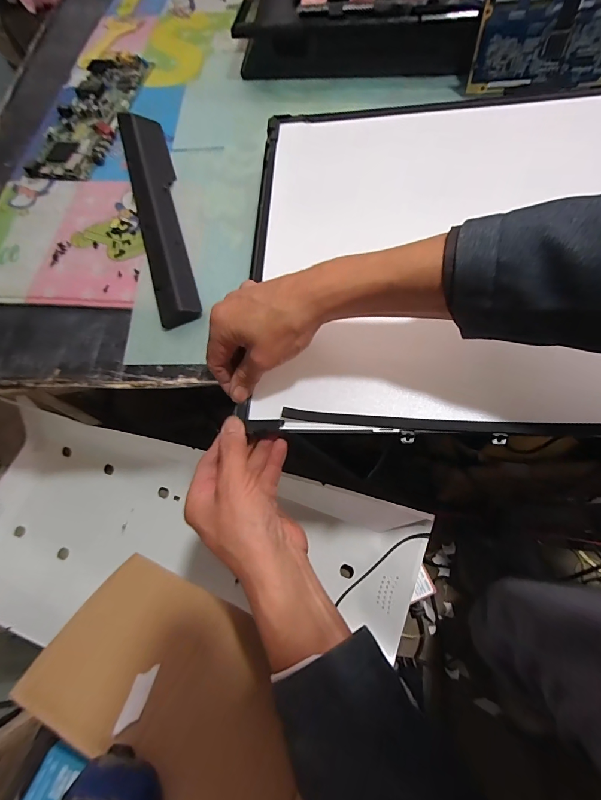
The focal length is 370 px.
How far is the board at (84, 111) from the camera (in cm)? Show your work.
Endpoints: (125, 53), (55, 180)
Actual size ≈ 22.4 cm
Size in the image = sqrt((125 - 55)^2 + (180 - 53)^2) = 145 px
Distance = focal length * actual size / size in the image = 370 * 22.4 / 145 = 57.2 cm
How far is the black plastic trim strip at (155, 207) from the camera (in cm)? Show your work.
Endpoints: (138, 115), (182, 325)
Actual size ≈ 28.3 cm
Size in the image = sqrt((182 - 138)^2 + (325 - 115)^2) = 215 px
Distance = focal length * actual size / size in the image = 370 * 28.3 / 215 = 48.7 cm
